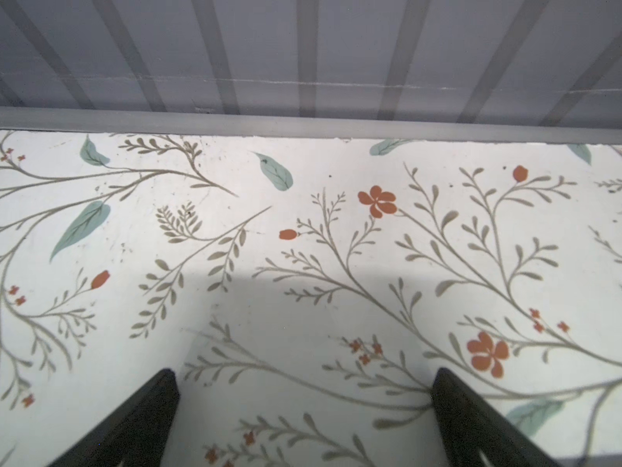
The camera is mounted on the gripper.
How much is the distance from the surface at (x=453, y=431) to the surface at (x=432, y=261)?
around 0.060 m
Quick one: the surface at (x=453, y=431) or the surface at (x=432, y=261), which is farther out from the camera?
the surface at (x=432, y=261)
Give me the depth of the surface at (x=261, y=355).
around 0.103 m
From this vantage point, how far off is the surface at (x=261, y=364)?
around 0.102 m
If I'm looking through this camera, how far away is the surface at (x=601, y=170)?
around 0.146 m
